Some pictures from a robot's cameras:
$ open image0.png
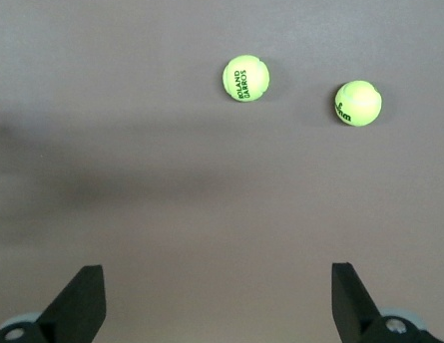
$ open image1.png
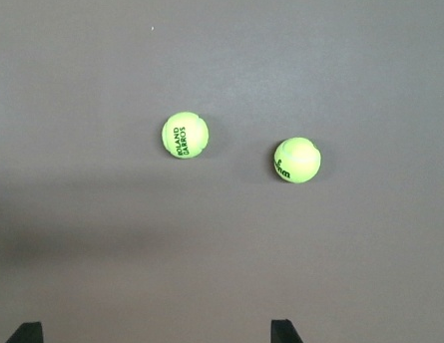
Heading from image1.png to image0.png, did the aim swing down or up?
down
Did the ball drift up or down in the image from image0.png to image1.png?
down
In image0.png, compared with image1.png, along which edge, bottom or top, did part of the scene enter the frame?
bottom
